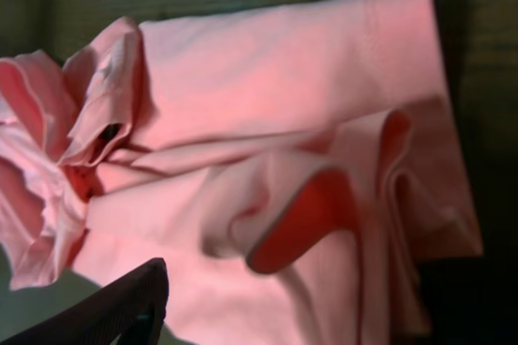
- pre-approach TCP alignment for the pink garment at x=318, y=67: right 1 cm, then up 6 cm
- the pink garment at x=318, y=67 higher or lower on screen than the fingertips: higher
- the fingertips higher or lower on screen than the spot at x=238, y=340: higher
